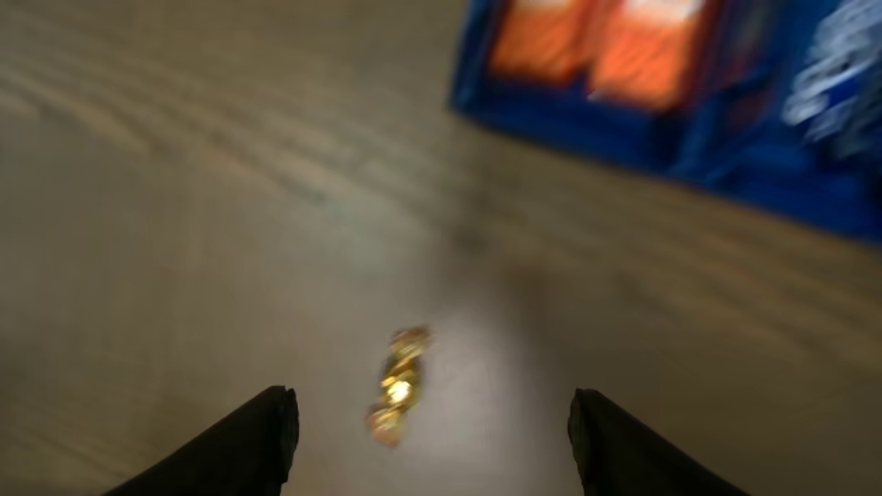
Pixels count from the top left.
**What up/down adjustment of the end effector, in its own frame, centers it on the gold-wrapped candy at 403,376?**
0.088 metres down

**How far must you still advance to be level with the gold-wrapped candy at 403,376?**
0.096 metres

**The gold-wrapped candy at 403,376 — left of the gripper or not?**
yes

